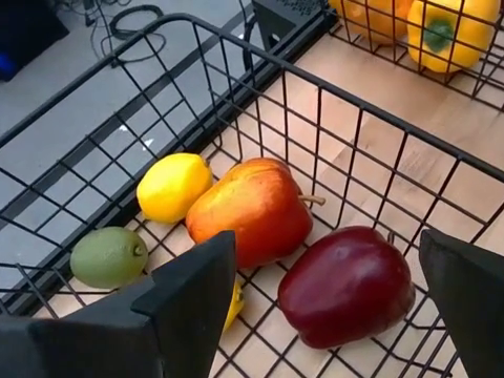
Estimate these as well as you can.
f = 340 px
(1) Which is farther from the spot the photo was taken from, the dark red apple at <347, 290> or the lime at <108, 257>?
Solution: The lime is farther.
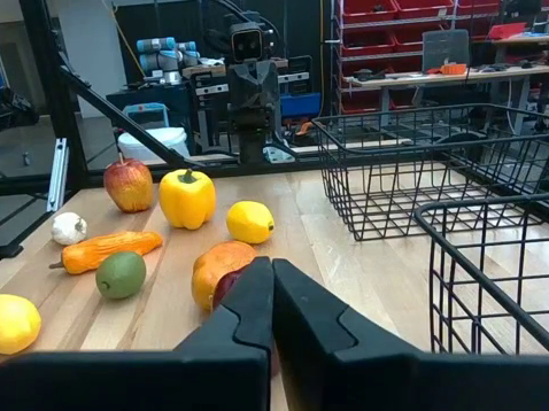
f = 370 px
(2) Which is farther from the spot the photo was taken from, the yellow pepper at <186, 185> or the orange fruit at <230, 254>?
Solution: The yellow pepper is farther.
